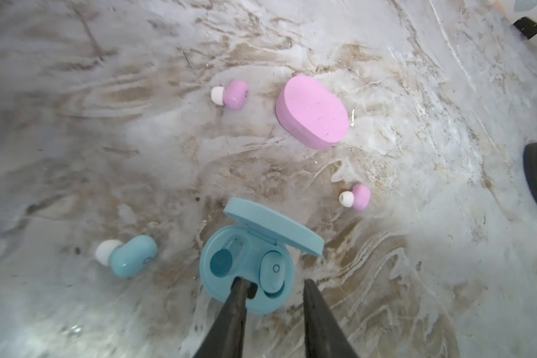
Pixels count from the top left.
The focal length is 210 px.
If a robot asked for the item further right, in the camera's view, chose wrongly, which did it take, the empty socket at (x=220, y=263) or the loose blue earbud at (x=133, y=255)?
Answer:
The loose blue earbud
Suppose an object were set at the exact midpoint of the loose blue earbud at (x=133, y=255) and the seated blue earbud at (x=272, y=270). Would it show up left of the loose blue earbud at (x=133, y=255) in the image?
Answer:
No
